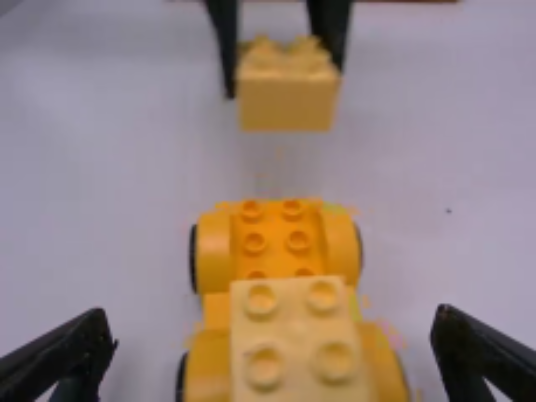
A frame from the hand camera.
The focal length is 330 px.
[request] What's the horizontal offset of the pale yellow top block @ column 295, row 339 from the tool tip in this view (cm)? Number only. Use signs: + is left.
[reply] -0.6
